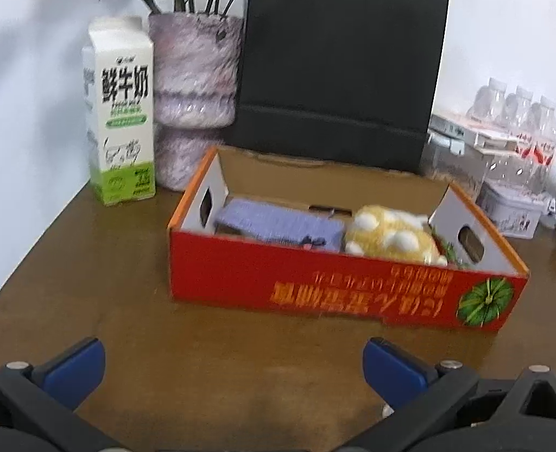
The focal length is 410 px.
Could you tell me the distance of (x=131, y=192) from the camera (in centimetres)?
49.3

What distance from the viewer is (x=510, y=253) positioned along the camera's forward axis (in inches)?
14.11

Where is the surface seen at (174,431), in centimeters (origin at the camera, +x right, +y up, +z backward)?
(-6.4, -13.0, -22.7)

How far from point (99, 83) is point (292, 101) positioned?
0.237 m

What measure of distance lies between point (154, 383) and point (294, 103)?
376 millimetres

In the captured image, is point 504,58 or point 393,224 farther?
point 504,58

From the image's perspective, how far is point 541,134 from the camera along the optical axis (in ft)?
1.969

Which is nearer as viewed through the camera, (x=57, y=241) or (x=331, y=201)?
(x=57, y=241)

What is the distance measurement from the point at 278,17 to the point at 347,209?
10.44 inches

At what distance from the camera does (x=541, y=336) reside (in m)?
0.359

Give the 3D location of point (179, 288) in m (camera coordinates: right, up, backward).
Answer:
(-0.083, -0.053, -0.334)

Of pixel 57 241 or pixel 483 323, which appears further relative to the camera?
pixel 57 241

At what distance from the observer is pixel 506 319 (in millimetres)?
346

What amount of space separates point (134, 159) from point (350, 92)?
0.939 feet

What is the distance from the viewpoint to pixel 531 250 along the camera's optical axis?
1.777 ft

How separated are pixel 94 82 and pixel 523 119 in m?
0.668

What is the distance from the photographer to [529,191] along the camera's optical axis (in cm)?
59.0

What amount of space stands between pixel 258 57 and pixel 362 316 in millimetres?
328

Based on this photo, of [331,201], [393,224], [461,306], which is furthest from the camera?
[331,201]

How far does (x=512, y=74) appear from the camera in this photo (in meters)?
0.588

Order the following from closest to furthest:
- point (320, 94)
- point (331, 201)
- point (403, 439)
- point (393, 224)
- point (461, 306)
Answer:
1. point (403, 439)
2. point (461, 306)
3. point (393, 224)
4. point (320, 94)
5. point (331, 201)

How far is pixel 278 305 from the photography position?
13.37 inches

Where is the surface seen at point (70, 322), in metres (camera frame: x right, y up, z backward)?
(-0.169, -0.080, -0.295)
